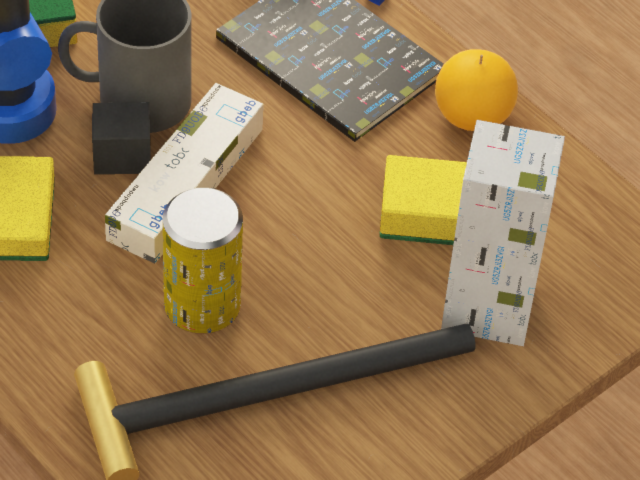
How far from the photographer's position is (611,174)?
195.4 cm

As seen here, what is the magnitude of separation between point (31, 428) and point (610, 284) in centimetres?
52.1

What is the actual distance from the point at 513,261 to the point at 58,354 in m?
0.391

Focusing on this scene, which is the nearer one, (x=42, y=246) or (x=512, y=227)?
(x=512, y=227)

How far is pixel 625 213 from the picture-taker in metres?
1.925

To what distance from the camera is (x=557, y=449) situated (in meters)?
2.540

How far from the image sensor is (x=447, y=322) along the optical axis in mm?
1820

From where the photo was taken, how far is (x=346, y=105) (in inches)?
77.89

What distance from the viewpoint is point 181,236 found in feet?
5.662

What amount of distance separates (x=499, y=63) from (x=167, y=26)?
307mm

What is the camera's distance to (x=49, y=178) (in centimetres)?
187.9

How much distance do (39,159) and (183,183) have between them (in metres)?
0.132

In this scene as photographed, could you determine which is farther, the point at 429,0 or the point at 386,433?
the point at 429,0

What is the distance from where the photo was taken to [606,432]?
8.394 ft

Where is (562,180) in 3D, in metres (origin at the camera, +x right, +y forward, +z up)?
(0.222, 1.947, 0.054)

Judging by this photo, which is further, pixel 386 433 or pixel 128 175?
pixel 128 175

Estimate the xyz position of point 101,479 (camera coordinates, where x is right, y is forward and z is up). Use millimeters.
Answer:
(-177, 1719, -194)
